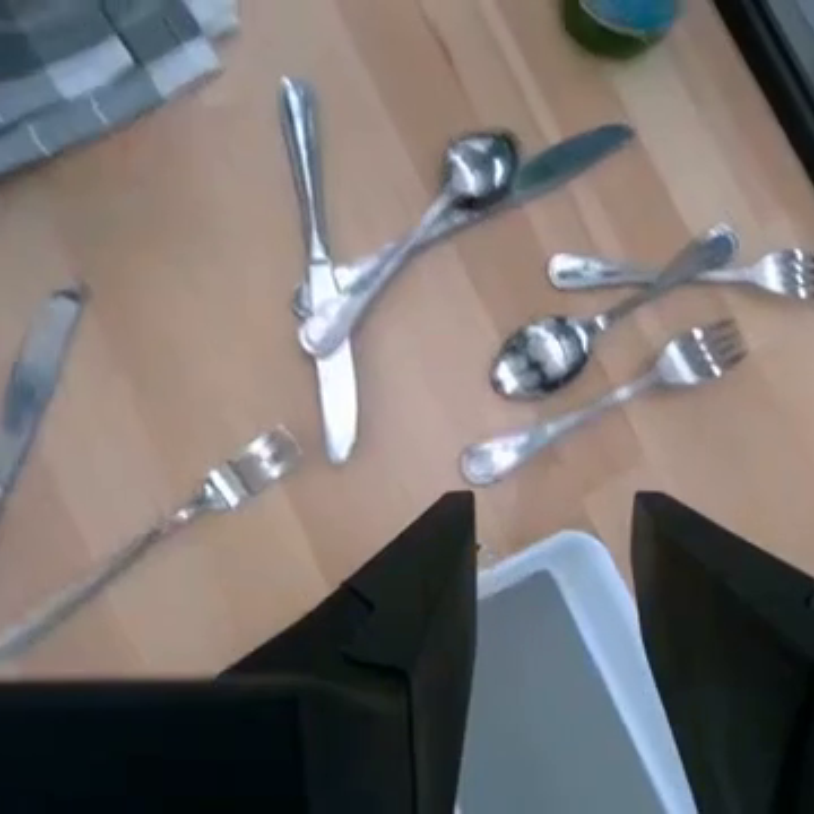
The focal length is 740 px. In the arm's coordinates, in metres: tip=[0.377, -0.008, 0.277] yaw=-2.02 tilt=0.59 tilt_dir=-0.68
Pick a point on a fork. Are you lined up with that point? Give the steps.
Fork: at (139, 543)
Where the gripper would land: (423, 554)
Gap right in the image: about -0.138 m
Gap up in the image: about 0.003 m
Image right, in the arm's axes = (cos(yaw), sin(yaw)) = (cos(-2.02), sin(-2.02)) = (-0.434, -0.901)
Image up, in the arm's axes = (-sin(yaw), cos(yaw)) = (0.901, -0.434)
Move = gap right * image right + gap up * image up = -0.138 * (-0.434, -0.901) + 0.003 * (0.901, -0.434) = (0.063, 0.123) m
Goal = tip + move = (0.377, -0.008) + (0.063, 0.123) = (0.440, 0.115) m
Distance to move = sqrt(0.063^2 + 0.123^2) = 0.138 m
Lined up (within 0.02 m)? 0.138 >= 0.02, so no
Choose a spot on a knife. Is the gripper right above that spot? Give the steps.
Knife: at (3, 464)
Where the gripper would land: (423, 554)
Gap right in the image: about -0.202 m
Gap up in the image: about 0.040 m
Image right, in the arm's axes = (cos(yaw), sin(yaw)) = (cos(-2.02), sin(-2.02)) = (-0.434, -0.901)
Image up, in the arm's axes = (-sin(yaw), cos(yaw)) = (0.901, -0.434)
Move = gap right * image right + gap up * image up = -0.202 * (-0.434, -0.901) + 0.040 * (0.901, -0.434) = (0.124, 0.165) m
Goal = tip + move = (0.377, -0.008) + (0.124, 0.165) = (0.501, 0.157) m
Distance to move = sqrt(0.124^2 + 0.165^2) = 0.206 m
Lined up (within 0.02 m)? 0.206 >= 0.02, so no
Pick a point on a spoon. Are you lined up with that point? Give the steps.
Spoon: at (548, 356)
Where the gripper would land: (423, 554)
Gap right in the image: about 0.066 m
Gap up in the image: about 0.108 m
Image right, in the arm's axes = (cos(yaw), sin(yaw)) = (cos(-2.02), sin(-2.02)) = (-0.434, -0.901)
Image up, in the arm's axes = (-sin(yaw), cos(yaw)) = (0.901, -0.434)
Move = gap right * image right + gap up * image up = 0.066 * (-0.434, -0.901) + 0.108 * (0.901, -0.434) = (0.069, -0.106) m
Goal = tip + move = (0.377, -0.008) + (0.069, -0.106) = (0.446, -0.114) m
Distance to move = sqrt(0.069^2 + (-0.106)^2) = 0.126 m
Lined up (within 0.02 m)? 0.126 >= 0.02, so no
